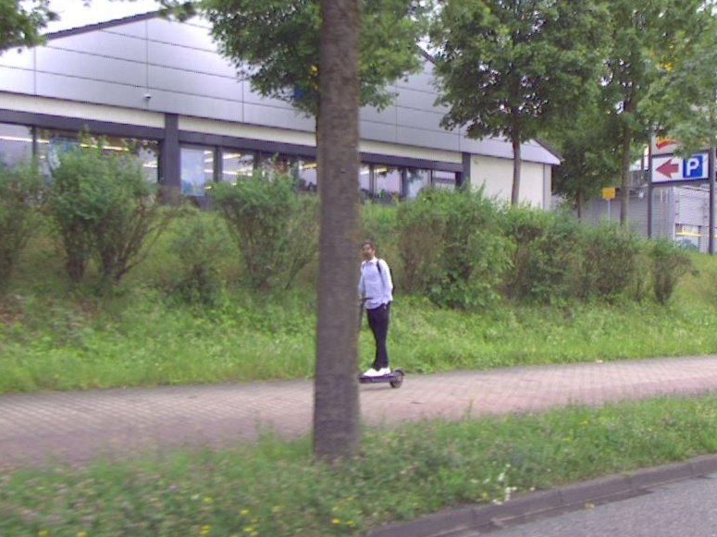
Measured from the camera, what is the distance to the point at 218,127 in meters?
28.0

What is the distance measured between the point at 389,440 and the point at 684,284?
81.6 feet

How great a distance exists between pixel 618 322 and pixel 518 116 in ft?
24.0

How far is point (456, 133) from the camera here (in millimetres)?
34764

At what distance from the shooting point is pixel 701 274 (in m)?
32.2

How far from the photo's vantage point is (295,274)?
1819cm

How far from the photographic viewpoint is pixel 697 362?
722 inches

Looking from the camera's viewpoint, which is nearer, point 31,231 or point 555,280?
point 31,231

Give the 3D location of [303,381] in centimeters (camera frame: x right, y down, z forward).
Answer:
(-78, 154, 1299)

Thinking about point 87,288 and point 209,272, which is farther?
point 209,272

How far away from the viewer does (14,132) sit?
94.4 feet

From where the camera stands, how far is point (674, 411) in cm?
960

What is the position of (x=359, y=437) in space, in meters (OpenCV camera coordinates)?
(0.01, 1.23, 6.89)

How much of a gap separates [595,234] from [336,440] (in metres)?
18.2

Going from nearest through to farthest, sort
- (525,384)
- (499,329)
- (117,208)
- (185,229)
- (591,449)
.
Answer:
(591,449) → (525,384) → (117,208) → (185,229) → (499,329)

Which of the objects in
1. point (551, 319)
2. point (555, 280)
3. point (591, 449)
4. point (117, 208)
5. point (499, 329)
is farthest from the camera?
point (555, 280)

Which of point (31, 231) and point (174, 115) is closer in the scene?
point (31, 231)

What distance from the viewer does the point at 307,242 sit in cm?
1794

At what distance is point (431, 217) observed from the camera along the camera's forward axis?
828 inches

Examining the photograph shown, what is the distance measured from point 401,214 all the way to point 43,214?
8192mm

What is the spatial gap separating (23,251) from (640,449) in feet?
37.3

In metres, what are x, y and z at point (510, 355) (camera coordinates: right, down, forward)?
(2.83, 1.58, 17.16)

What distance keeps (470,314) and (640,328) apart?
20.2ft
